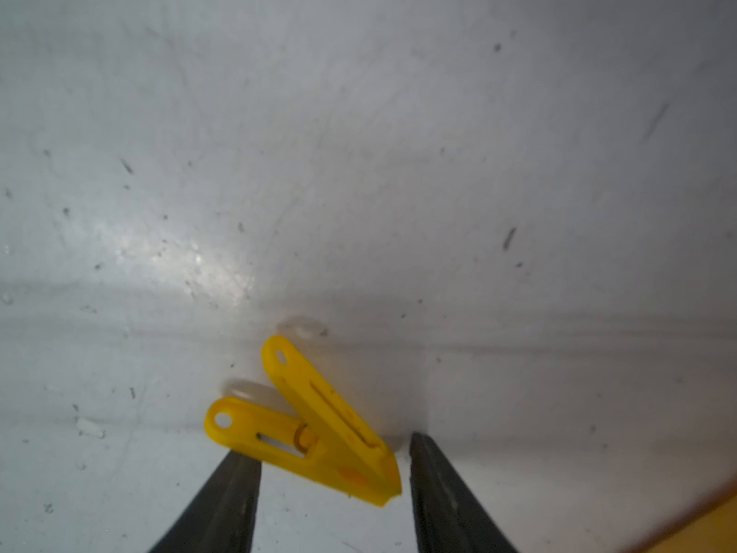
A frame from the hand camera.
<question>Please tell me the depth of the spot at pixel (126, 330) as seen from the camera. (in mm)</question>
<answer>About 75 millimeters.</answer>
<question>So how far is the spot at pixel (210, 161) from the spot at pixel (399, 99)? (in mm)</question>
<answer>About 40 millimeters.</answer>
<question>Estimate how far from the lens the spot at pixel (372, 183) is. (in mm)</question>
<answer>About 66 millimeters.</answer>
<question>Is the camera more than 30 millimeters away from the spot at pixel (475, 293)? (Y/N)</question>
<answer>Y.</answer>
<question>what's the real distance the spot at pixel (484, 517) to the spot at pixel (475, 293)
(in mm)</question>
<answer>About 44 millimeters.</answer>
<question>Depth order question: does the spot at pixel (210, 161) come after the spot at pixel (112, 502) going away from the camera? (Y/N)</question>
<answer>N.</answer>
